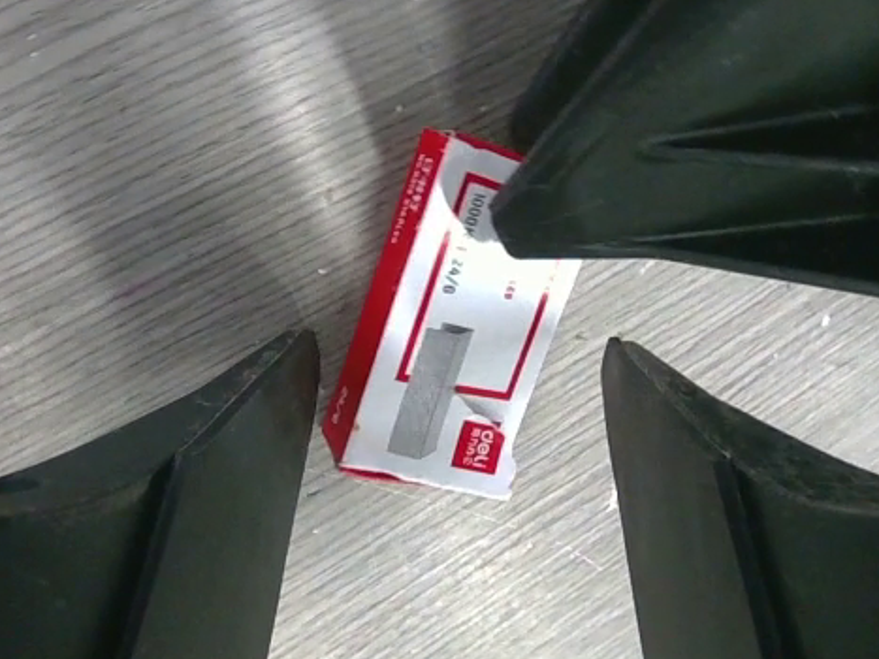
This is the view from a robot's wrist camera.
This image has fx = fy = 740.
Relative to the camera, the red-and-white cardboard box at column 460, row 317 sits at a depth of 14 cm.
